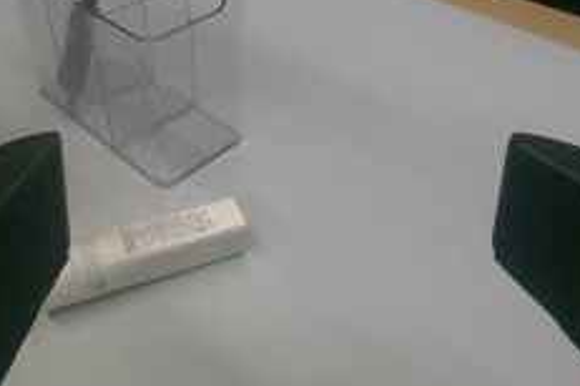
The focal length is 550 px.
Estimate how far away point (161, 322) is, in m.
0.22
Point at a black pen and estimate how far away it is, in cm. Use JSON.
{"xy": [79, 31], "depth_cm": 25.8}
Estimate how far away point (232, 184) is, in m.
0.28
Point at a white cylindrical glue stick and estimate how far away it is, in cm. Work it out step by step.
Position in the image: (189, 239)
Endpoints: (133, 227), (149, 279)
Size in the image = √((149 − 133)² + (279 − 227)²) = 54 px
Real size ≈ 2.3 cm
Distance = focal length × real size ÷ size in the image = 550 × 2.3 ÷ 54 = 23.4 cm
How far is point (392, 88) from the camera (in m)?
0.34
